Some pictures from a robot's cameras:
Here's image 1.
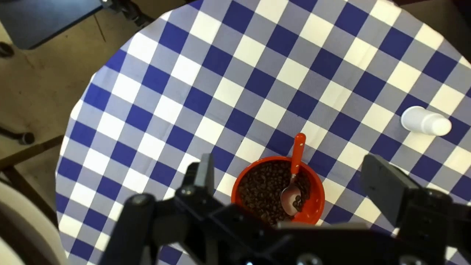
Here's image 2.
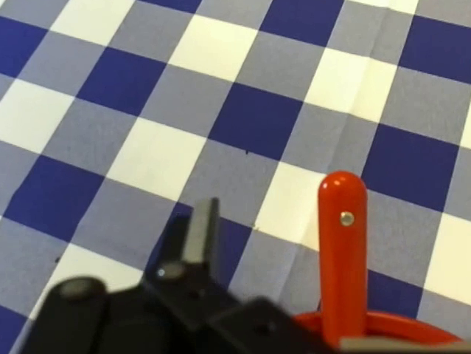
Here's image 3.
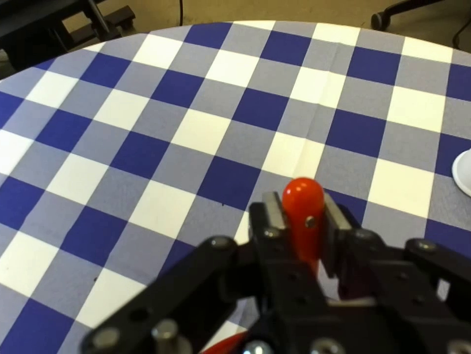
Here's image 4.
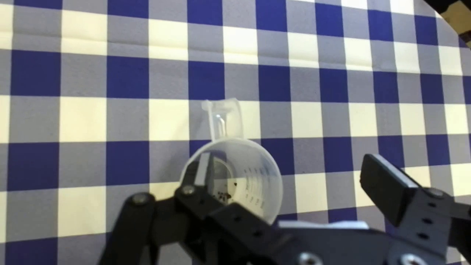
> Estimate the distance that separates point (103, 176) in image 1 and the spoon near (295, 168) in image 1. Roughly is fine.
about 38 centimetres
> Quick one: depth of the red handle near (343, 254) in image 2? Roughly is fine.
about 19 centimetres
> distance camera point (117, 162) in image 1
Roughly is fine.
about 54 centimetres
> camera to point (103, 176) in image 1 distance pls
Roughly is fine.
about 55 centimetres
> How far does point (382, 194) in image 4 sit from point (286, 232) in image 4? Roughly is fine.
about 7 centimetres
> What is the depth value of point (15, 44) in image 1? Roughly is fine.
about 49 centimetres
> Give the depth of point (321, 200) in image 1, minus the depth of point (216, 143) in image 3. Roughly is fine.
16 centimetres
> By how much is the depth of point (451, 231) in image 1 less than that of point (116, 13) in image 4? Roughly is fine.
17 centimetres
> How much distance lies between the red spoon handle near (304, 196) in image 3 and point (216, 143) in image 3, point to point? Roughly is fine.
about 18 centimetres
